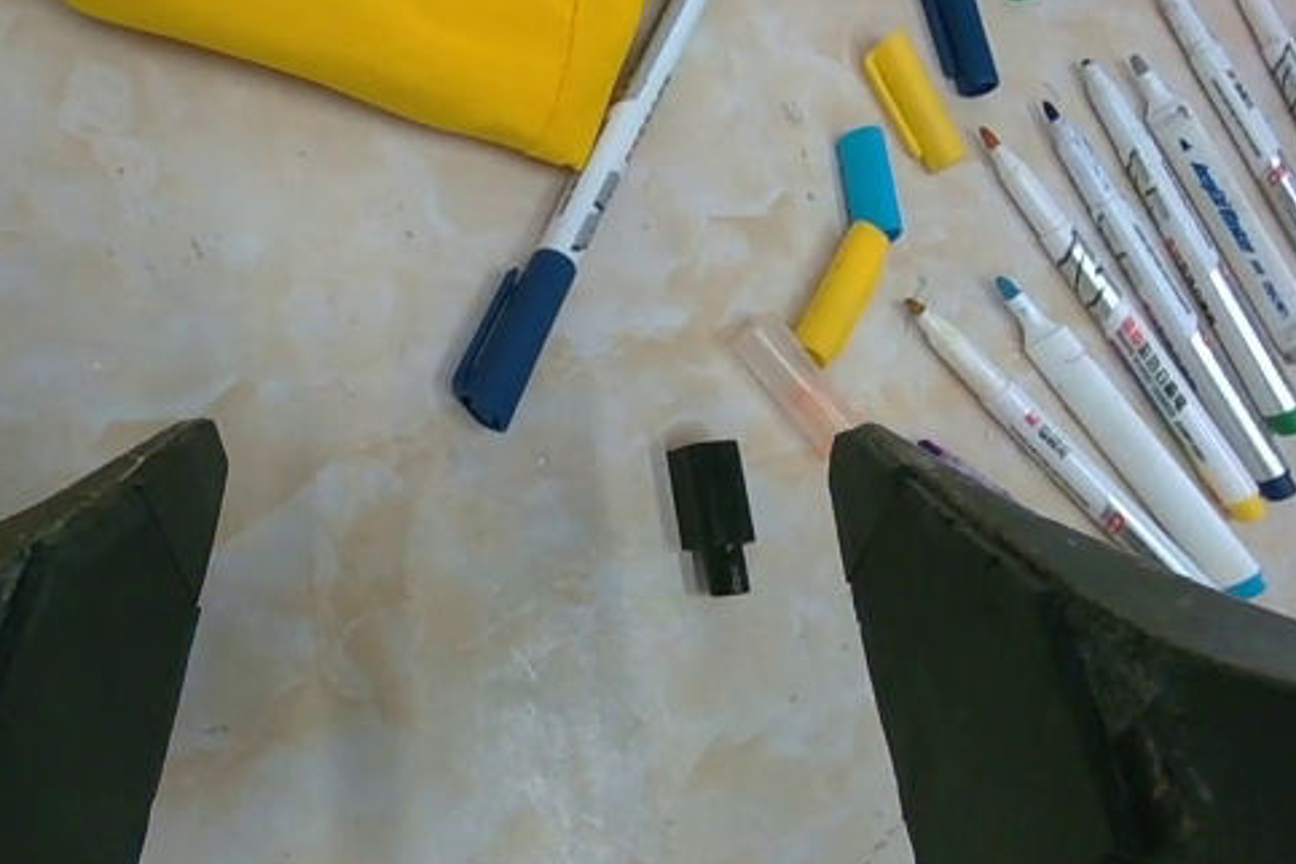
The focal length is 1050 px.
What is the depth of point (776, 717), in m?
0.23
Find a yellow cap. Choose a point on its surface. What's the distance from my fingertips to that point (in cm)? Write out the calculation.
Where the fingertips would meet: at (530, 453), depth ~ 14.9 cm
Yellow cap: at (894, 68), depth ~ 29.3 cm
Forward = object depth - fingertip depth = 29.3 - 14.9 = 14.4 cm
Right of the fingertips ~ 10.3 cm
Down from the fingertips ~ -8.9 cm
Total distance = sqrt(forward**2 + right**2 + down**2) = sqrt(14.4**2 + 10.3**2 + (-8.9)**2) = 19.8 cm
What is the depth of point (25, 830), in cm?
9.3
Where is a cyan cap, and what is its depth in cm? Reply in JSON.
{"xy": [865, 162], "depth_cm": 27.8}
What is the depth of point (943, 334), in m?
0.27
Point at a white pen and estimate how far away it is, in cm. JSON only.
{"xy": [1080, 476], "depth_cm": 27.2}
